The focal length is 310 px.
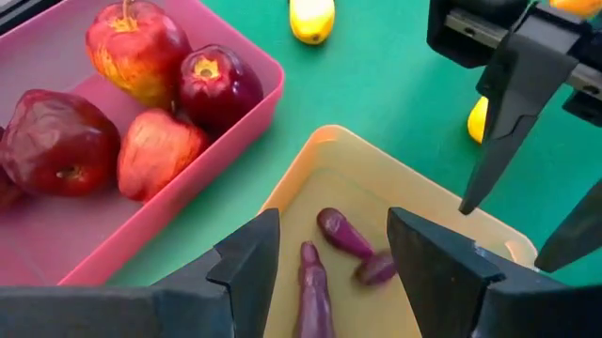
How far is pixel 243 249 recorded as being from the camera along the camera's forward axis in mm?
72

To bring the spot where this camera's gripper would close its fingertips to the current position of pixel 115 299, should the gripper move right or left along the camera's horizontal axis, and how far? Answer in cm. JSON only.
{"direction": "left", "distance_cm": 3.1}

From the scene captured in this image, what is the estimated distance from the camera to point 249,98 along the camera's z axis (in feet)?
0.80

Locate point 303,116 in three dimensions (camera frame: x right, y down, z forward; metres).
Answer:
(0.000, -0.056, 0.310)

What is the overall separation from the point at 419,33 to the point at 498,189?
0.20 m

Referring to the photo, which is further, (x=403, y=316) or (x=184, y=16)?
(x=184, y=16)

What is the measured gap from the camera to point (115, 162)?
0.24 meters

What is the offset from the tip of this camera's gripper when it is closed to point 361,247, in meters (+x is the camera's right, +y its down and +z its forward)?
(0.040, 0.046, 0.152)

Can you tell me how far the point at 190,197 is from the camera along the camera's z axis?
262mm

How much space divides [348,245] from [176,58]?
0.21m

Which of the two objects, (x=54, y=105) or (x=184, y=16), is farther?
(x=184, y=16)

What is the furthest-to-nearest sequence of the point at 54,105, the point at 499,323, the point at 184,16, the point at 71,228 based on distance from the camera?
the point at 184,16
the point at 71,228
the point at 54,105
the point at 499,323

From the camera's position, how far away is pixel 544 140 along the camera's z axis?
33.0 cm

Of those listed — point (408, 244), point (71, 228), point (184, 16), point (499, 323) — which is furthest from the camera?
point (184, 16)

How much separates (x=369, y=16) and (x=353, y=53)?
0.06 metres

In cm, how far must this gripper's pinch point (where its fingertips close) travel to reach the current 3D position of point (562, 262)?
10.8

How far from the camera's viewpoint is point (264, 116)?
270 millimetres

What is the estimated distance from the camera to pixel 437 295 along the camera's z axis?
0.07 m

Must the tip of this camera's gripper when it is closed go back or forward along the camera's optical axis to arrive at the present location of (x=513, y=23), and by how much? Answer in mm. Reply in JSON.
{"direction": "forward", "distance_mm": 32}

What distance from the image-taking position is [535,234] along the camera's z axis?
0.29 m

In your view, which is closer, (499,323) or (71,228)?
(499,323)

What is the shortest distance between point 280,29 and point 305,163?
0.18 meters

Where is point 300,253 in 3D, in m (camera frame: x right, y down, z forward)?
(-0.003, 0.070, 0.258)

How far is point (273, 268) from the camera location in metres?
0.10

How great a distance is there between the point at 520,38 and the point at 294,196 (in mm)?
199

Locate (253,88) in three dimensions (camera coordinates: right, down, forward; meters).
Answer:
(-0.041, -0.068, 0.247)

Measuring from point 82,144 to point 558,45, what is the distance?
288 millimetres
